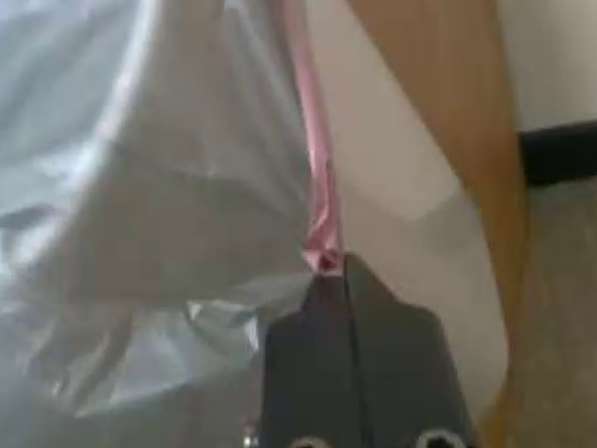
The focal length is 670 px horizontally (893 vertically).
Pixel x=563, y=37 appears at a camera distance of 66.4 cm.
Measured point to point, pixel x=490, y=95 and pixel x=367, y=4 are 28.7 cm apart.
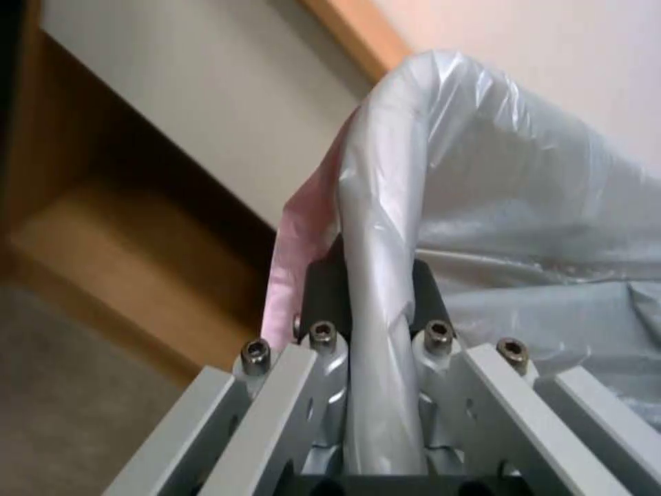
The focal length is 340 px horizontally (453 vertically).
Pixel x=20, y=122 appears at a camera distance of 31.2 cm.
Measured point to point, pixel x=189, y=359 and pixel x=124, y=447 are 10.4 cm apart.
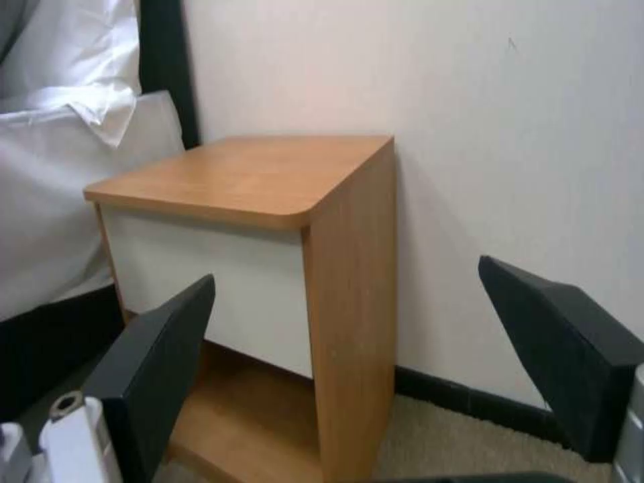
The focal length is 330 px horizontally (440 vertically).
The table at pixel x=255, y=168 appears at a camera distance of 48.8 cm.
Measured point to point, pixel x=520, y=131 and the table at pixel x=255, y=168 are 41.4 cm apart.
